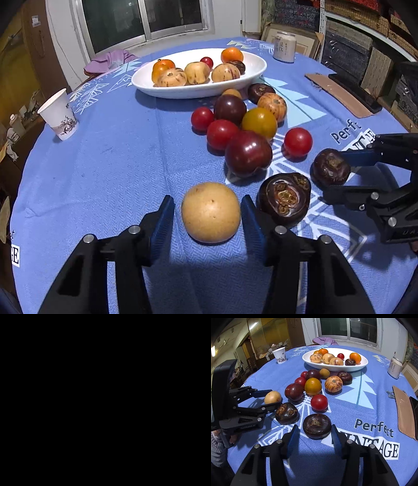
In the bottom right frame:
Query: The dark flat fruit @ 317,426: how wide? Reply in plain English.
Result: Somewhere near 0.043 m.
